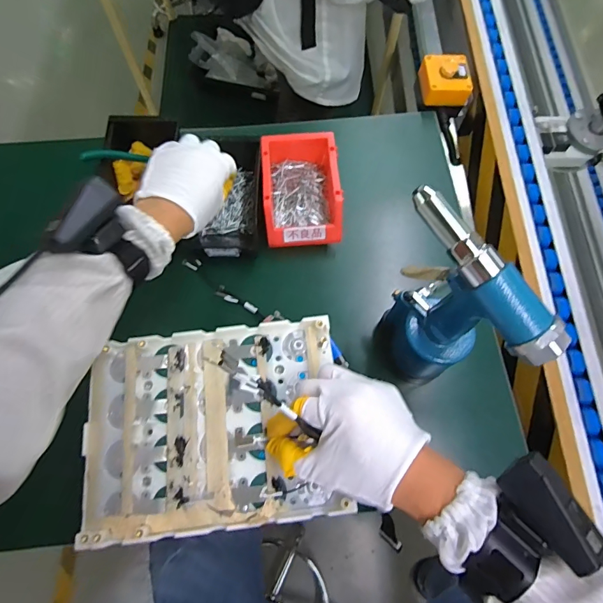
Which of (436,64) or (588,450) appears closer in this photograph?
(588,450)

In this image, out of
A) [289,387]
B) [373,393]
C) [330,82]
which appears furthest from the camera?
[330,82]

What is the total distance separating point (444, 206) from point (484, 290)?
72 mm

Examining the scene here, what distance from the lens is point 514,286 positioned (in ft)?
1.046

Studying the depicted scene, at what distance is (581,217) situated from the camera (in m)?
1.190

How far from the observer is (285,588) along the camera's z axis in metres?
1.127

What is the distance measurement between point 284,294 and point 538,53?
1456mm

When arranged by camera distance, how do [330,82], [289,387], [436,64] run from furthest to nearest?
[330,82] → [436,64] → [289,387]

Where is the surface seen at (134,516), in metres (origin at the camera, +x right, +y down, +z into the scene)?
(-0.144, 0.185, 0.342)

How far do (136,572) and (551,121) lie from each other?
1.066 m

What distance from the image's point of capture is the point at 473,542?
266 millimetres

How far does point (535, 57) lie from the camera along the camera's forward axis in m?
1.426

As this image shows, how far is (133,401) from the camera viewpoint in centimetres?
37.7

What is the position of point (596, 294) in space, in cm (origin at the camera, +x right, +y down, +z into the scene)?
(82.5, -2.1, 111.4)

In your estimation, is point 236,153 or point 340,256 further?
point 340,256

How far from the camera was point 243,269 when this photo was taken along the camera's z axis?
0.590 meters

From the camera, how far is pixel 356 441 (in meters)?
0.296

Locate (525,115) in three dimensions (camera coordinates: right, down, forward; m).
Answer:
(0.419, -0.347, 0.743)

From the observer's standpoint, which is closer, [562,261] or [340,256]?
[562,261]

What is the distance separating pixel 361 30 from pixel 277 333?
803 mm

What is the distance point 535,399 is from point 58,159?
0.918 meters

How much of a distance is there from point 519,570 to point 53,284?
386 millimetres

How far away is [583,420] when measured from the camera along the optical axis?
514 millimetres
